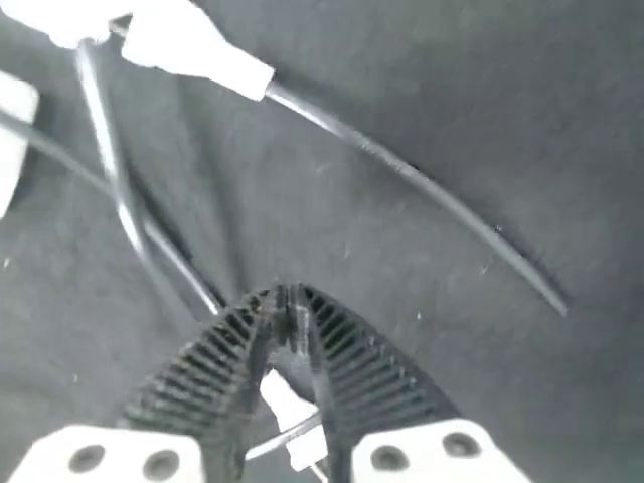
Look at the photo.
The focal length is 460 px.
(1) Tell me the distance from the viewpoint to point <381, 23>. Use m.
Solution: ~0.134m
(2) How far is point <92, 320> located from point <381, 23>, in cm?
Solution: ~14.6cm
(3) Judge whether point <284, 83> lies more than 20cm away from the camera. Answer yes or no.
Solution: no
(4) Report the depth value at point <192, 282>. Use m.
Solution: ~0.166m
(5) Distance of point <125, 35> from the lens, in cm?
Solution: ~13.8cm
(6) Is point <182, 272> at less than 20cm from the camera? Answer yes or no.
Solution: yes
